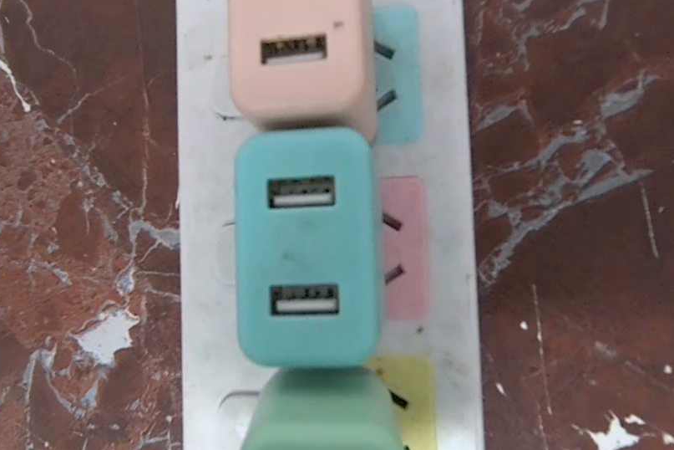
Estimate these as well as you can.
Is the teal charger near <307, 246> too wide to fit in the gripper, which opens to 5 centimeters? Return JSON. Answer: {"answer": false}
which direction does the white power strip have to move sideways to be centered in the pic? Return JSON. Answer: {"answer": "right"}
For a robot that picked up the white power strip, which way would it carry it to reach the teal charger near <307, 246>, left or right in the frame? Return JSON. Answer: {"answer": "right"}
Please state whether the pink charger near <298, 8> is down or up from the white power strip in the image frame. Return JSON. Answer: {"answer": "up"}
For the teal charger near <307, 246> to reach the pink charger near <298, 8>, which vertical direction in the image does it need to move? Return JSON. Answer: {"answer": "up"}
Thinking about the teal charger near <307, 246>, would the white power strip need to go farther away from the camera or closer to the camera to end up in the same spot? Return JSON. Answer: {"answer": "closer"}
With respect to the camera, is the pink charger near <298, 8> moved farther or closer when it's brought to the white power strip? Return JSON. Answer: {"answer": "farther"}
